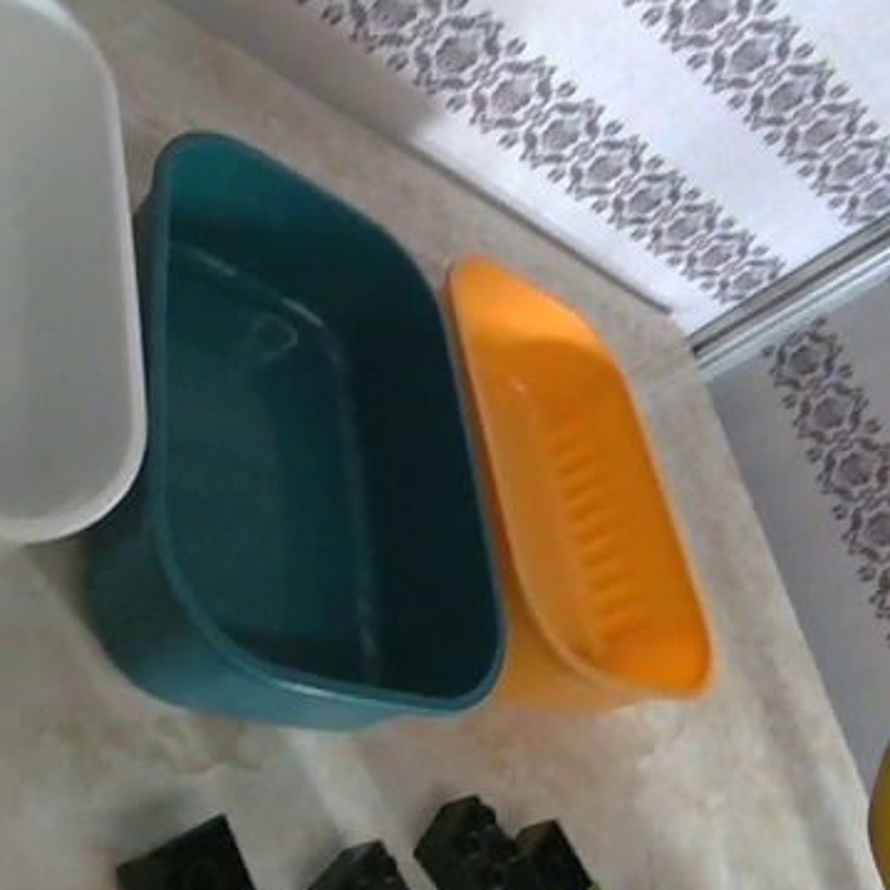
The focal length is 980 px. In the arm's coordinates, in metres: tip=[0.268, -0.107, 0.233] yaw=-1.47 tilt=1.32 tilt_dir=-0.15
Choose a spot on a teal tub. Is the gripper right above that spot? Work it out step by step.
Teal tub: at (311, 487)
Where the gripper would land: left of the image
Error right in the image ≈ 0.151 m
Error up in the image ≈ 0.245 m
Image right, in the arm's axes = (cos(yaw), sin(yaw)) = (cos(-1.47), sin(-1.47)) = (0.101, -0.995)
Image up, in the arm's axes = (-sin(yaw), cos(yaw)) = (0.995, 0.101)
Move = error right × image right + error up × image up = 0.151 × (0.101, -0.995) + 0.245 × (0.995, 0.101) = (0.259, -0.126) m
Target = tip + move = (0.268, -0.107) + (0.259, -0.126) = (0.527, -0.233) m
Distance to move = √(0.259² + (-0.126)²) = 0.288 m
Lined up (within 0.02 m)? 0.288 ≥ 0.02, so no
